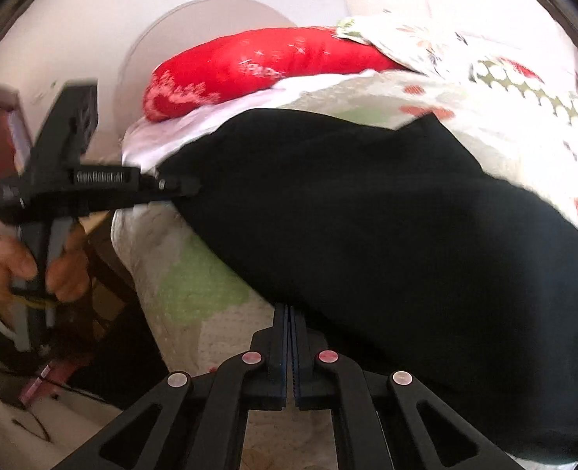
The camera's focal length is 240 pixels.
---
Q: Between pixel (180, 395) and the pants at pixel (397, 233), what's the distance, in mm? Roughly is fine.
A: About 131 mm
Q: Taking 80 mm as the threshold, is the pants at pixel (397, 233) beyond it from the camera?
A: Yep
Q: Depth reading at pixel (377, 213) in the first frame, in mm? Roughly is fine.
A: About 142 mm
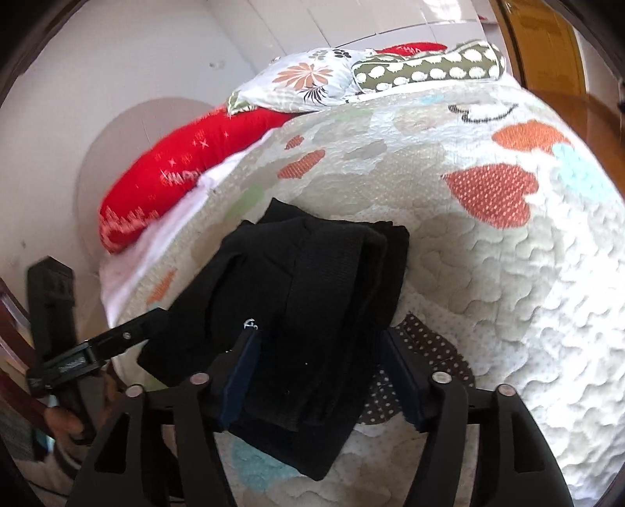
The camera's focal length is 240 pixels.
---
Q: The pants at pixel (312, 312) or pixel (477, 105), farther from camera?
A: Pixel (477, 105)
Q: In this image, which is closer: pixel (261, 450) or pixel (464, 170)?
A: Pixel (261, 450)
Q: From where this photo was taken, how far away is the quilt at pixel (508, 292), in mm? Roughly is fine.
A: About 116 mm
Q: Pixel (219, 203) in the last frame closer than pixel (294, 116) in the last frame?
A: Yep
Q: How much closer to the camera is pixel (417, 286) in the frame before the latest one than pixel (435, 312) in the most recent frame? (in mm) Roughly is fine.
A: 27 mm
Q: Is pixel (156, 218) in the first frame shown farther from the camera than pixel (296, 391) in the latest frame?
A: Yep
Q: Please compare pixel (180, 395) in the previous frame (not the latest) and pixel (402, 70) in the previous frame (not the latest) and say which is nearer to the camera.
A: Pixel (180, 395) in the previous frame (not the latest)
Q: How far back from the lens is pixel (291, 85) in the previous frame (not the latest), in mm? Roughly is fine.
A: About 631 mm
